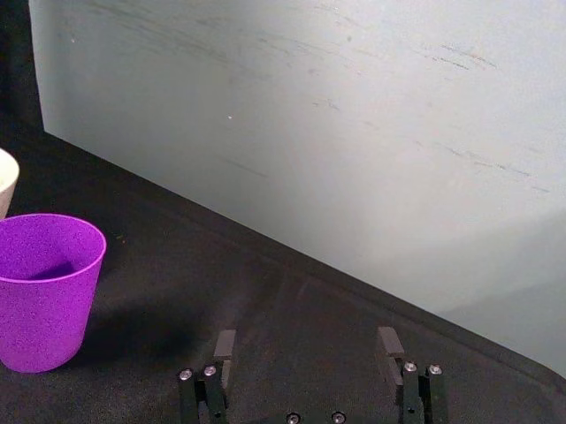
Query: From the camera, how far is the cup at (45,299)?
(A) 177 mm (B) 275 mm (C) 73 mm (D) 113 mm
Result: A
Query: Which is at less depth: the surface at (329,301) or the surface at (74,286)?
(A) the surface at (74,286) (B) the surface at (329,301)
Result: A
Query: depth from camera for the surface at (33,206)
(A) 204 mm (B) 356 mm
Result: B
